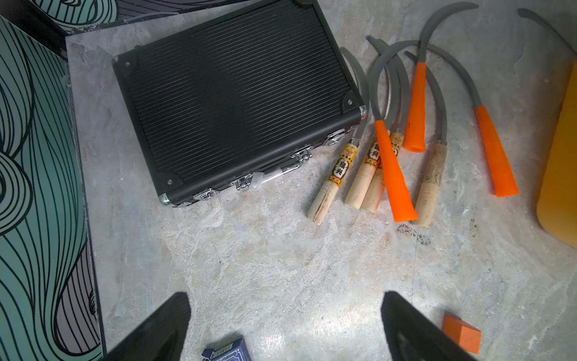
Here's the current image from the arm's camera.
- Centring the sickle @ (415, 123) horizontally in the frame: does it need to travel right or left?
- left
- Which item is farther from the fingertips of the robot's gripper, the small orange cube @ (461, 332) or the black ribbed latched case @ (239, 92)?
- the small orange cube
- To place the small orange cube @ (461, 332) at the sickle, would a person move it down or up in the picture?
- up
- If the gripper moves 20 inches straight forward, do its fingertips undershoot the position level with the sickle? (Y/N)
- N
